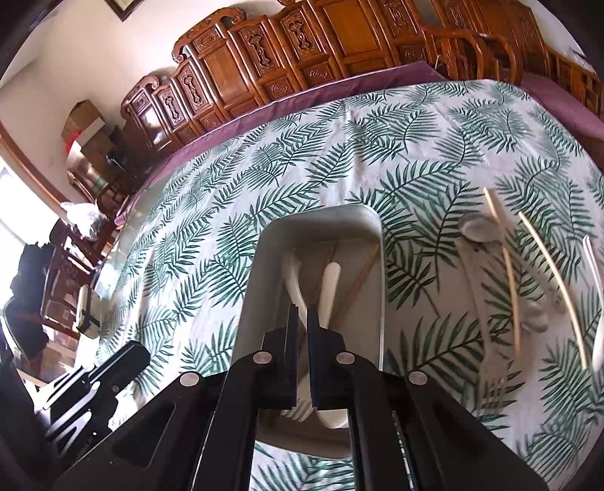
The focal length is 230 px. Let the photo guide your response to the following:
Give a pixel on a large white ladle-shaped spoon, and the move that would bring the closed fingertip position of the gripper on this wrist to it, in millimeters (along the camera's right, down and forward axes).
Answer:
(292, 275), offset (-10, -14, 119)

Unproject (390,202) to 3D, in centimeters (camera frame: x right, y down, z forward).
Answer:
(10.7, -6.3, 25.8)

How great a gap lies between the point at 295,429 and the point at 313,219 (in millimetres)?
206

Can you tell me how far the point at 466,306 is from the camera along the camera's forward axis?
16.6 centimetres

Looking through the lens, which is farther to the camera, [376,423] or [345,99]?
[345,99]

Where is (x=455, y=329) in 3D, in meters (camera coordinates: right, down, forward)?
(0.134, 0.064, 0.162)

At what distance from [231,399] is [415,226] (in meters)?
0.236

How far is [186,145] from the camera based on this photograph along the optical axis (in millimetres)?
1305

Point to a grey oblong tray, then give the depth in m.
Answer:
[248, 298], 0.207 m

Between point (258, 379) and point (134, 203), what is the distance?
1009mm

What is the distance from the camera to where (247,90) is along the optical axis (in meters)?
1.006

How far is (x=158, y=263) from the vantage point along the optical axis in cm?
41.7

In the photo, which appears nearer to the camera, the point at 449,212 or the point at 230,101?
the point at 449,212

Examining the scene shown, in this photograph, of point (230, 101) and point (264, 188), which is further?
point (230, 101)

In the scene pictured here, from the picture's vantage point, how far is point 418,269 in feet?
0.673

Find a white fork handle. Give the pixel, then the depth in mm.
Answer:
(328, 291), 223 mm

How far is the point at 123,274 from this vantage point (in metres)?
0.488

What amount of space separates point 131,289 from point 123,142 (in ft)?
5.754

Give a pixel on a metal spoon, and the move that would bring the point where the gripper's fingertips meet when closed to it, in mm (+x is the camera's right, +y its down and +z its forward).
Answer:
(478, 228), offset (187, -65, 64)

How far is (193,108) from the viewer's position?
1.118 m

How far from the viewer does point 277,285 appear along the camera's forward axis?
9.87 inches
